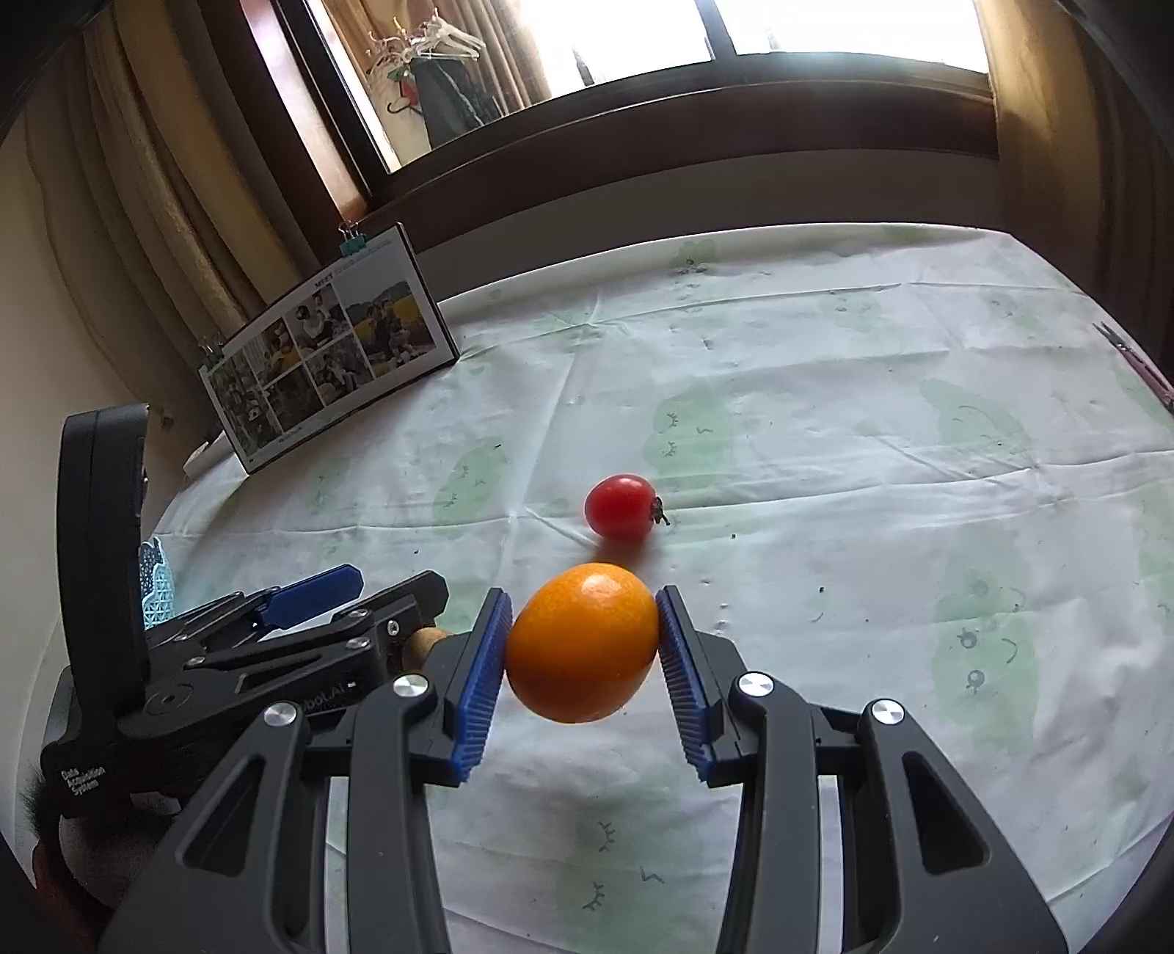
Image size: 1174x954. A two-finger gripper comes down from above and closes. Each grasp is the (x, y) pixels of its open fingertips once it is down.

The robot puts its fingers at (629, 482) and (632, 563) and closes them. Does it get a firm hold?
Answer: Yes

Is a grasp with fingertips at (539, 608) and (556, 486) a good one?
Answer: No

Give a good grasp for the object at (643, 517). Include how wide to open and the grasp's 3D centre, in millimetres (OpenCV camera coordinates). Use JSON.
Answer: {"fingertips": [[619, 467], [637, 586]], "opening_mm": 65, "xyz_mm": [18, 15, 187]}

